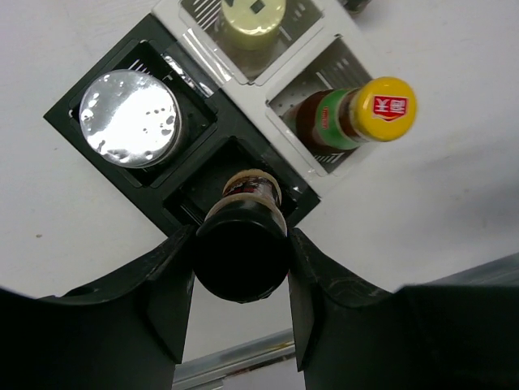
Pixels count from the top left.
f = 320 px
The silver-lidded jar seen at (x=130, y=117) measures 5.9 centimetres across.
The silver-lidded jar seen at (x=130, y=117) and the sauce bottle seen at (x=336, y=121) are 12.3 centimetres apart.
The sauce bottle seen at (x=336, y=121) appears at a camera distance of 19.5 centimetres.
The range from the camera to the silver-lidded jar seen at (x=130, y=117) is 18.8 centimetres.
